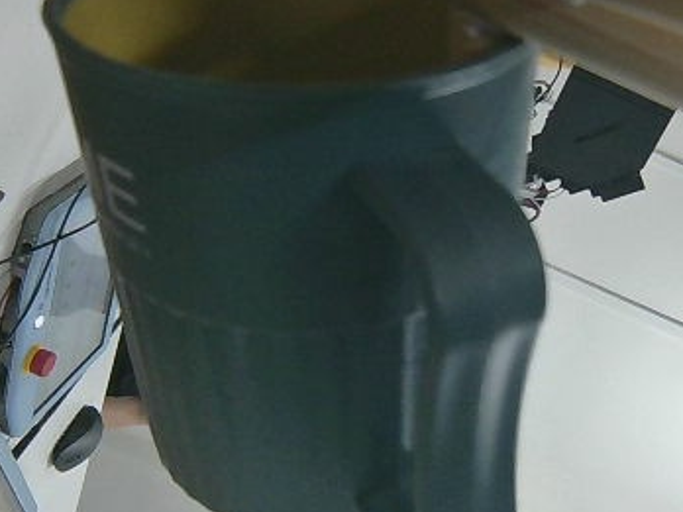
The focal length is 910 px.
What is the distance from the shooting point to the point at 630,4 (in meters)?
0.10

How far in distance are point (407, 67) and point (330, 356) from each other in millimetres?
56

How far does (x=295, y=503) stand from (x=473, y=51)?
0.09 meters

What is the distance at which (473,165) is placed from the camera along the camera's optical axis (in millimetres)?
126

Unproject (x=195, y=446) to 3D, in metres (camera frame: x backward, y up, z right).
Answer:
(-0.167, -0.035, -0.026)

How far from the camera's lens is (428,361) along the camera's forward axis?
4.65 inches

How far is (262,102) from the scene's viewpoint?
4.75 inches

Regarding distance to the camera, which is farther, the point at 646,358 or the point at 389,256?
the point at 646,358

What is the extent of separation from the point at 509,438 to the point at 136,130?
6.8 cm

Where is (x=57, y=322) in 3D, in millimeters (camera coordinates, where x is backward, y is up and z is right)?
(-1012, -73, -302)

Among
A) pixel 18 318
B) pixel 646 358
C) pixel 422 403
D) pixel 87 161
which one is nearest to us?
pixel 422 403

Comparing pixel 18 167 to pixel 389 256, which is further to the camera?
pixel 18 167

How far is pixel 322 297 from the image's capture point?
0.450 ft

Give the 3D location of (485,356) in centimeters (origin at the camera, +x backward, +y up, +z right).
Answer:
(-11.7, -1.3, 1.9)

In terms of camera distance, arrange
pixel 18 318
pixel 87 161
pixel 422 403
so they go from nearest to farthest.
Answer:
pixel 422 403 < pixel 87 161 < pixel 18 318

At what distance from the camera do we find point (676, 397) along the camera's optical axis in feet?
8.61

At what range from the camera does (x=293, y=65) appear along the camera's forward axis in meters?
0.17

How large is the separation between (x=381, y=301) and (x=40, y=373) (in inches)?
34.94

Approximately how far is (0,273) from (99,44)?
31.13 inches

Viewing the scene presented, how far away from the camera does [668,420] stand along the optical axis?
2.66 meters

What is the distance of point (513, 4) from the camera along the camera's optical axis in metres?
0.12

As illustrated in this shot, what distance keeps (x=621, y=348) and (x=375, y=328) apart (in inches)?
102.50

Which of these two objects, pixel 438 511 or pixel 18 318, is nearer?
pixel 438 511
